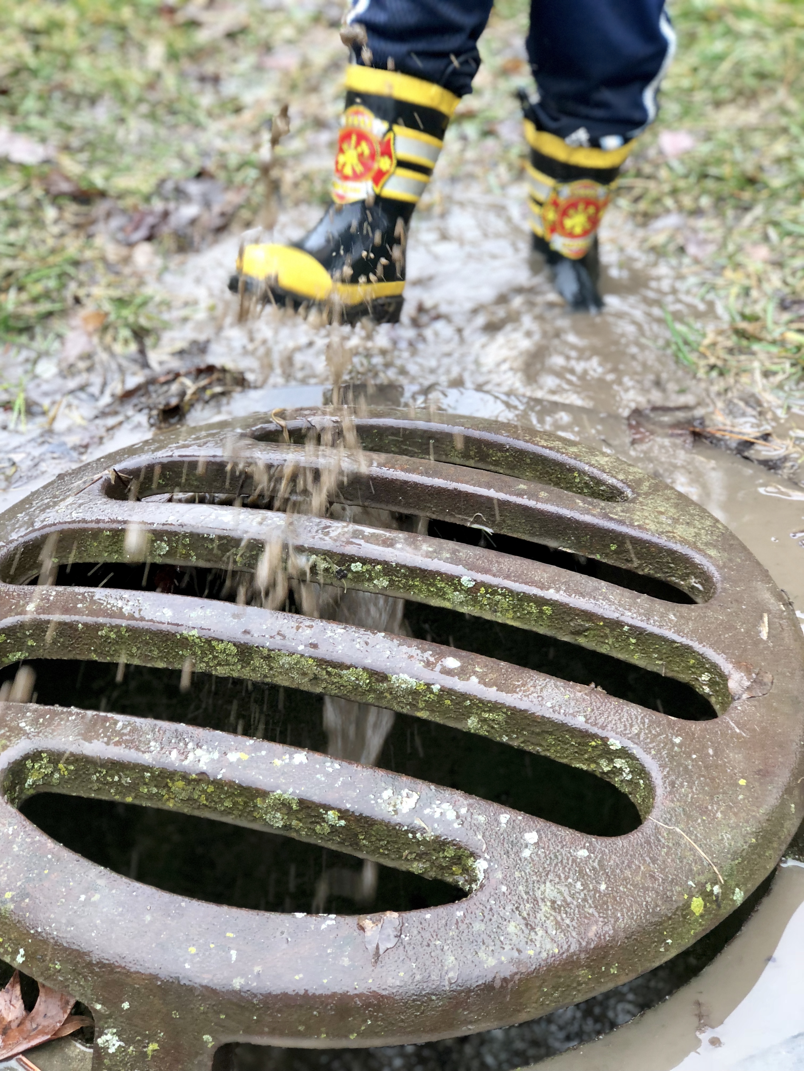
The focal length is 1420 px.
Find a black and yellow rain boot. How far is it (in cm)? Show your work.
Pixel: (360, 205)
Edges: (309, 305), (422, 80)
Size in the image = √((422 − 309)² + (305 − 80)²) = 252 px
Physical size ≈ 20.6 cm
Distance = focal length × physical size ÷ size in the image = 1420 × 20.6 ÷ 252 = 116.1 cm
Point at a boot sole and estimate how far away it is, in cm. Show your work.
Pixel: (331, 312)
Edges: (228, 286), (400, 314)
Size in the image = √((400 − 228)² + (314 − 286)²) = 174 px
Physical size ≈ 14.4 cm
Distance = focal length × physical size ÷ size in the image = 1420 × 14.4 ÷ 174 = 117.5 cm
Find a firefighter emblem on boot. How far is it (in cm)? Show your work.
Pixel: (362, 155)
Edges: (354, 200), (370, 111)
Size in the image = √((370 − 354)² + (200 − 111)²) = 90 px
Physical size ≈ 7.3 cm
Distance = focal length × physical size ÷ size in the image = 1420 × 7.3 ÷ 90 = 115.2 cm
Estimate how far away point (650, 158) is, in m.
1.59
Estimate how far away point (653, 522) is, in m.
0.97
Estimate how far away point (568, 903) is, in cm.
80.2
